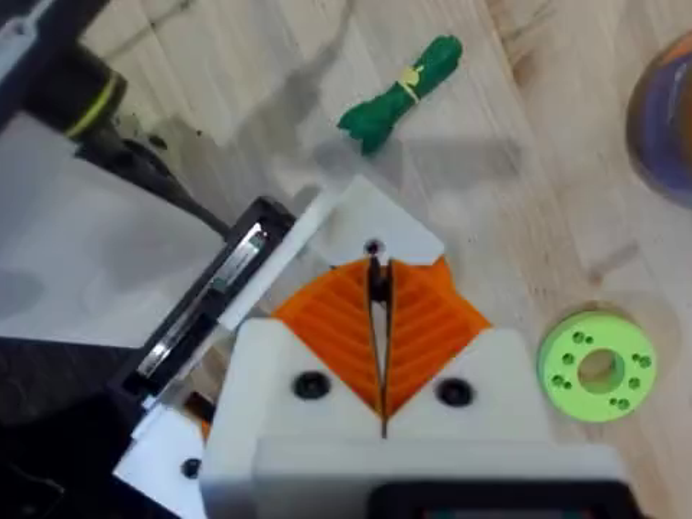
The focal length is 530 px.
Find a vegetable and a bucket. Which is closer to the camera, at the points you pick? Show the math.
Vegetable: pixel (400, 92), depth ≈ 37.3 cm
Bucket: pixel (681, 137), depth ≈ 31.7 cm
Compare the depths: 31.7 < 37.3
Closer to the camera: bucket
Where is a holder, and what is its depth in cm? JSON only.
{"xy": [361, 216], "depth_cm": 23.2}
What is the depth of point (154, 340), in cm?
21.4
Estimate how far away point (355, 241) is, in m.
0.23
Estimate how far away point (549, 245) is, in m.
0.41
